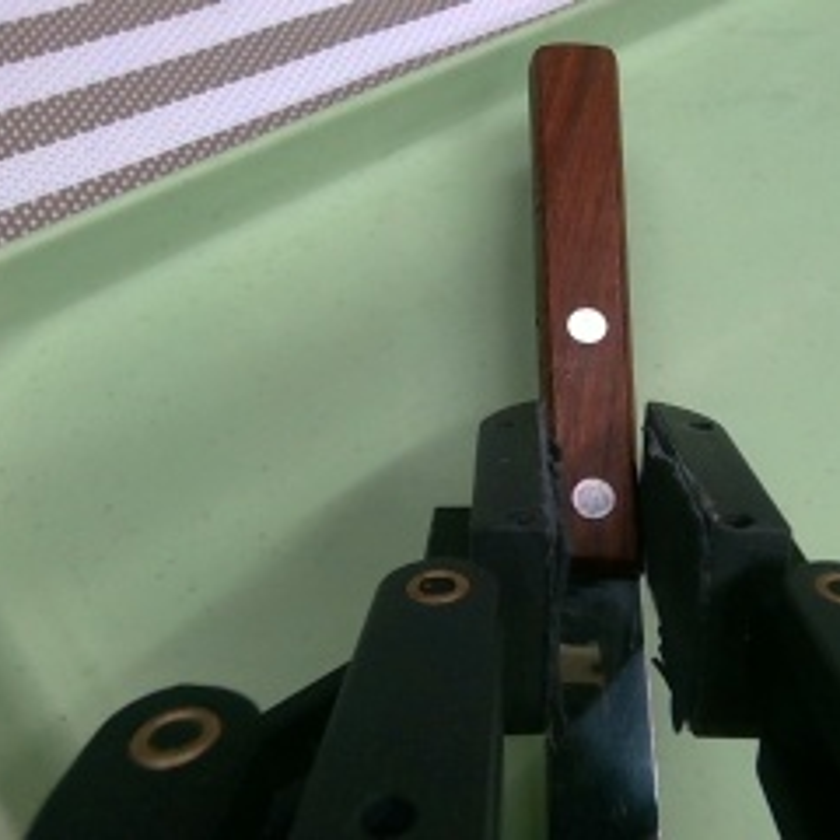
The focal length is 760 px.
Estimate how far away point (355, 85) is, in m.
0.16
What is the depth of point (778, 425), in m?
0.14
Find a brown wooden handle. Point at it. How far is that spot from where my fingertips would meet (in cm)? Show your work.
Where the fingertips would meet: at (597, 463), depth ≈ 11.2 cm
Brown wooden handle: at (572, 75), depth ≈ 12.2 cm
Forward = object depth − fingertip depth = 12.2 − 11.2 = 1.0 cm
Right of the fingertips ≈ -0.3 cm
Down from the fingertips ≈ -6.2 cm
Distance = √(forward² + right² + down²) = √(1.0² + (-0.3)² + (-6.2)²) = 6.3 cm
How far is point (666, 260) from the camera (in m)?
0.15
